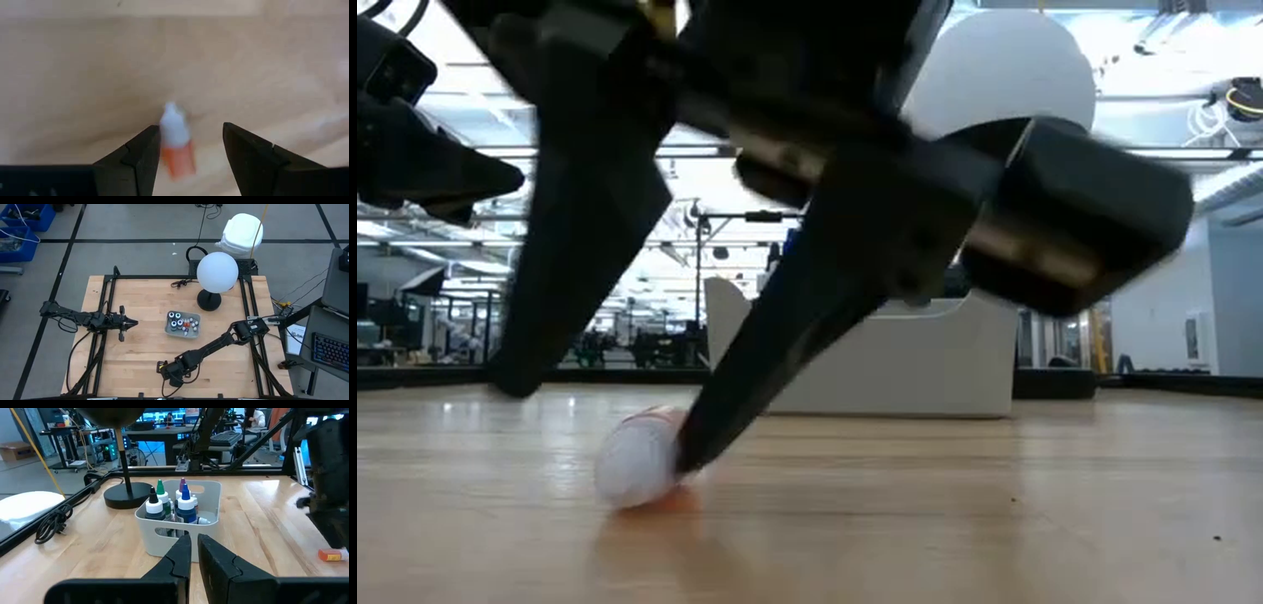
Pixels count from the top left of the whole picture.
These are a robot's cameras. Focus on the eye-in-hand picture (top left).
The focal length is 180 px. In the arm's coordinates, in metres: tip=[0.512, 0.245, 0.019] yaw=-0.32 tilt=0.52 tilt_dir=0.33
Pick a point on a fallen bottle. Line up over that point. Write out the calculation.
Fallen bottle: at (175, 142)
Going straight down, the gripper lands at: (184, 125)
Offset right in the image ≈ -0.007 m
Offset up in the image ≈ -0.011 m
Image right, in the arm's axes = (cos(yaw), sin(yaw)) = (cos(-0.32), sin(-0.32)) = (0.949, -0.315)
Image up, in the arm's axes = (-sin(yaw), cos(yaw)) = (0.315, 0.949)
Move = offset right * image right + offset up * image up = -0.007 * (0.949, -0.315) + (-0.011) * (0.315, 0.949) = (-0.010, -0.008) m
Goal = tip + move = (0.512, 0.245) + (-0.010, -0.008) = (0.502, 0.237) m
Distance to move = sqrt((-0.010)^2 + (-0.008)^2) = 0.013 m
Lined up to begin with (within 0.02 m)? 0.013 < 0.02, so yes
